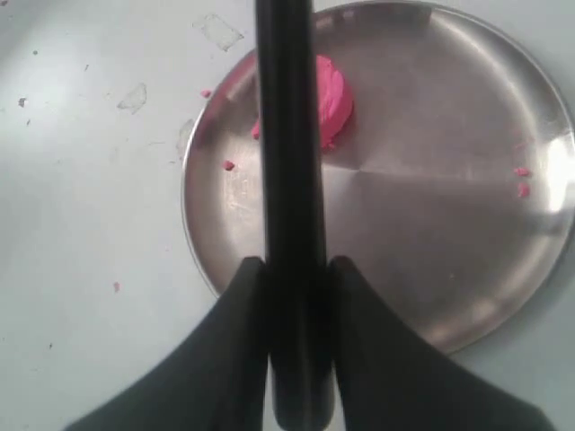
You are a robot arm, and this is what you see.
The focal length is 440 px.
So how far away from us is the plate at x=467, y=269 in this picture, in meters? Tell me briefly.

The plate at x=467, y=269 appears at a camera distance of 0.277 meters.

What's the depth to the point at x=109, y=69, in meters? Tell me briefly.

The distance from the camera to the point at x=109, y=69 is 0.477 meters.

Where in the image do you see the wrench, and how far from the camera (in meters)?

This image doesn't seem to have a wrench in it.

